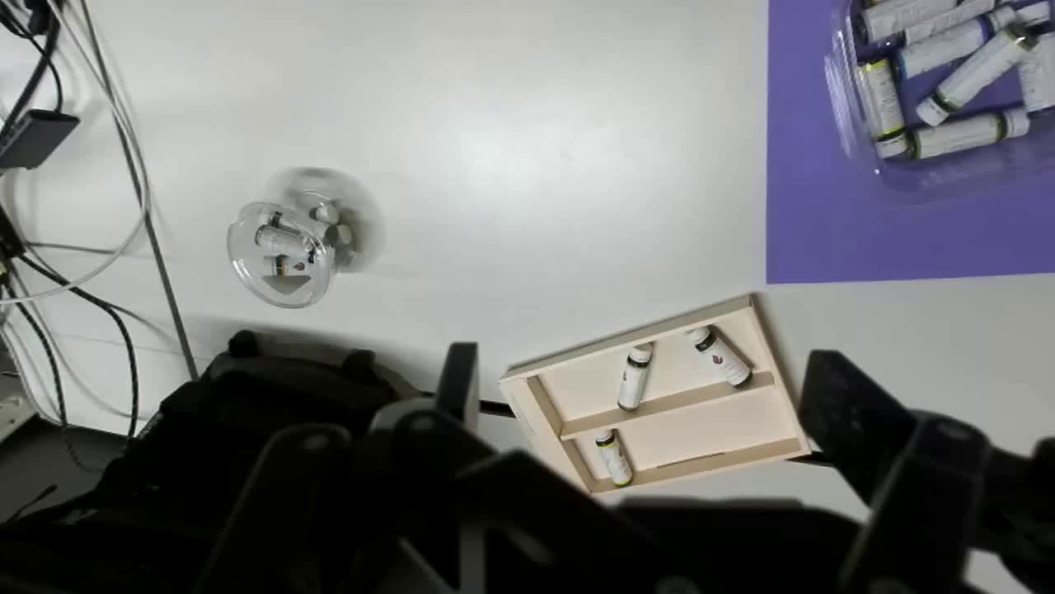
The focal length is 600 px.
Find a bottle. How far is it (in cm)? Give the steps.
Position in the image: (705, 339)
Opposite edges: (695, 329), (746, 382)
Span in the image = √((746 - 695)² + (382 - 329)²) = 74 px
True span ≈ 7.7 cm
Distance = focal length × true span / span in the image = 600 × 7.7 / 74 = 62.4 cm
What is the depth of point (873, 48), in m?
0.46
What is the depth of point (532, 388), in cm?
68.0
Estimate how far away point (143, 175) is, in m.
0.71
